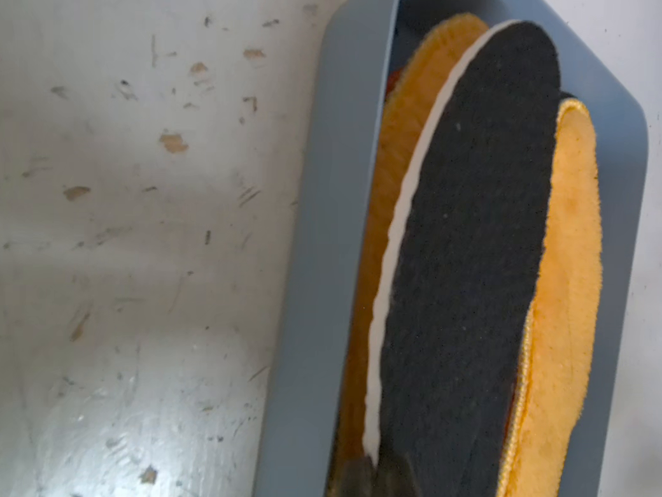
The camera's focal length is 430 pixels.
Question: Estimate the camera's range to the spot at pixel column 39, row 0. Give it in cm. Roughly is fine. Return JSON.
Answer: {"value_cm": 9}

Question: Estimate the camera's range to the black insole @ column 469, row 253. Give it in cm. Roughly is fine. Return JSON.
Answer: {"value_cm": 12}

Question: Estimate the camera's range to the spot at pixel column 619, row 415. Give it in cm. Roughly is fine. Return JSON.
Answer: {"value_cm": 34}

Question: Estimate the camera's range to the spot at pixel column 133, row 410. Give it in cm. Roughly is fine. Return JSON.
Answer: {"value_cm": 11}

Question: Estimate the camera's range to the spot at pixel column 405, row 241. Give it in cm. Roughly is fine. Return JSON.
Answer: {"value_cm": 10}

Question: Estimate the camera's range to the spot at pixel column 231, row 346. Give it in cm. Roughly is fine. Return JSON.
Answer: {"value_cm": 13}

